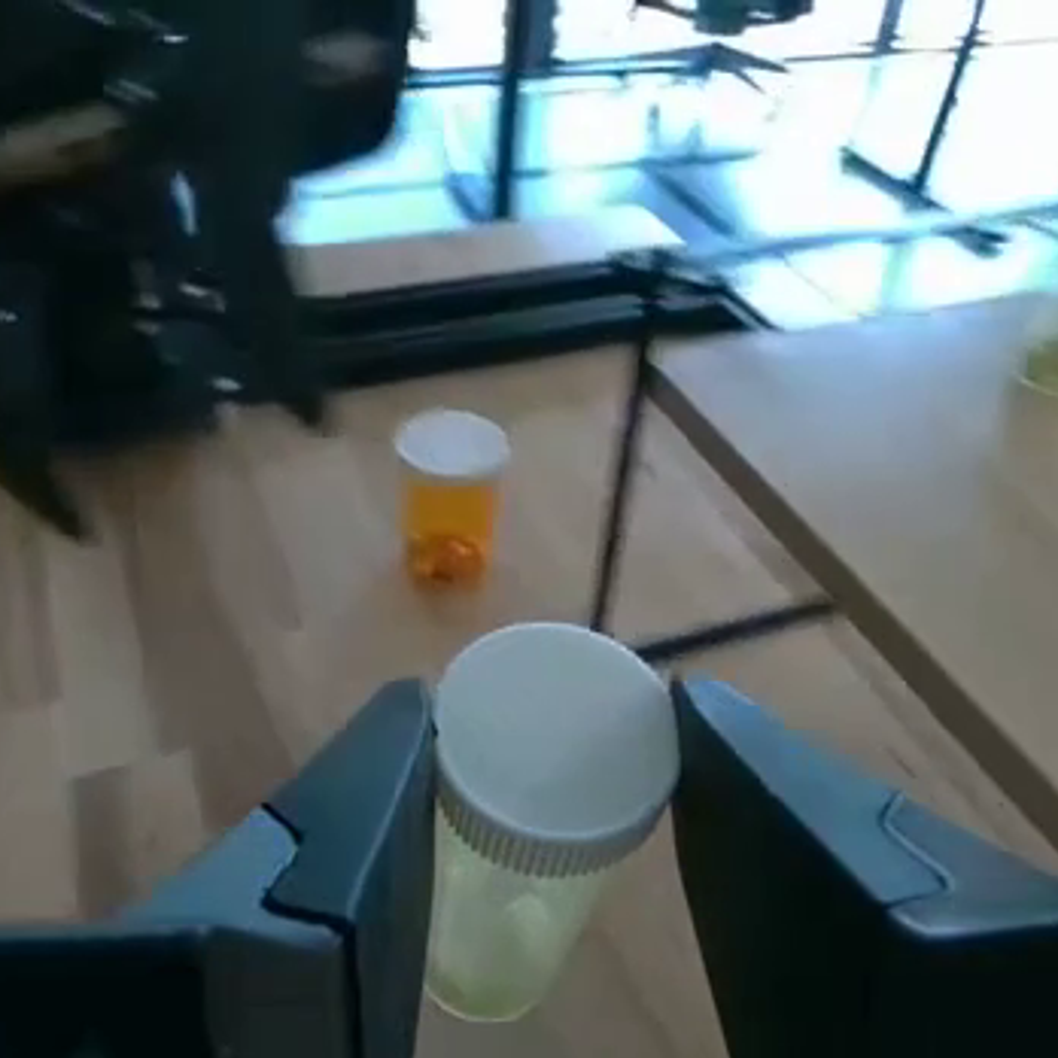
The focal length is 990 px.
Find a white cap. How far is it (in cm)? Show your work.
Pixel: (554, 709)
Edges: (556, 624), (556, 874)
Size in pixels = 874 − 624 = 250 px
Physical size ≈ 2.6 cm
Distance = focal length × physical size / size in pixels = 990 × 2.6 / 250 = 10.3 cm
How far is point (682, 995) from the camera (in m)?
0.307
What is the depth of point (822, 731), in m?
0.390
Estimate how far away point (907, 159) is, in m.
3.250
